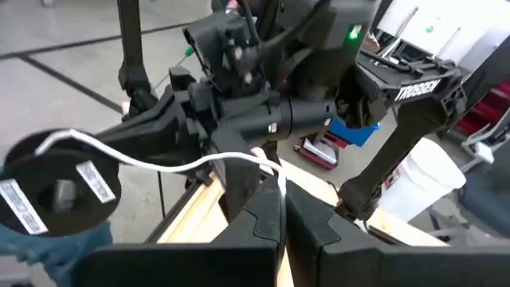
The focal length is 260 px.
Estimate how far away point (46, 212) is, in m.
0.164
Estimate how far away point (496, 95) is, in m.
3.289
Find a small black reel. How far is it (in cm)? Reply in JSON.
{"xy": [60, 191], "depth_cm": 16.5}
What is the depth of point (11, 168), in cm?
15.9
